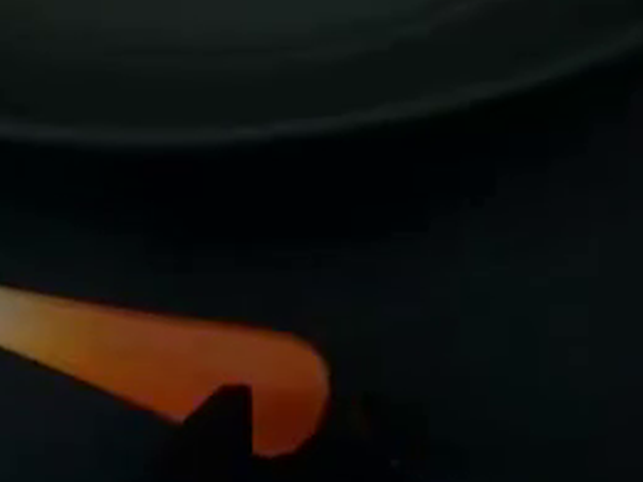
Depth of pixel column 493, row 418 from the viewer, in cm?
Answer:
12.0 centimeters
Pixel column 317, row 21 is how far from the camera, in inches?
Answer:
5.0 inches
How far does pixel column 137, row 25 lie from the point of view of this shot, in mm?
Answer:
125 millimeters
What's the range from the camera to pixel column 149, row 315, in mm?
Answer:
117 millimeters
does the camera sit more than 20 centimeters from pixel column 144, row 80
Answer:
no
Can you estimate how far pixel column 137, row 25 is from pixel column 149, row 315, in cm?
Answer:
4.5 centimeters
